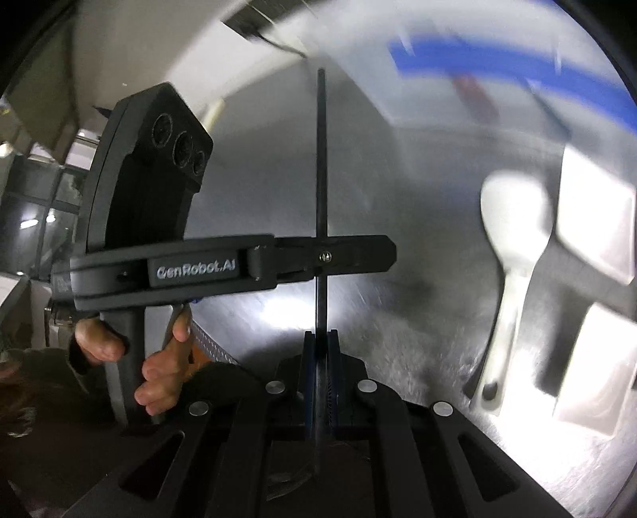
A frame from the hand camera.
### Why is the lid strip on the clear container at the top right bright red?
The strip on the clear container is actually blue, not red.

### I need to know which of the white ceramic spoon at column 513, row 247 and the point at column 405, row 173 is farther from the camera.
the point at column 405, row 173

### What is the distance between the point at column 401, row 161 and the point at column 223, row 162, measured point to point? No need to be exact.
408 mm

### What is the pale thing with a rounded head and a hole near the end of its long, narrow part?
It is a white spoon lying on the metal surface.

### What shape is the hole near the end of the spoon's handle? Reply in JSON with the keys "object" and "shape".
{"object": "hole in spoon handle", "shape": "oval"}

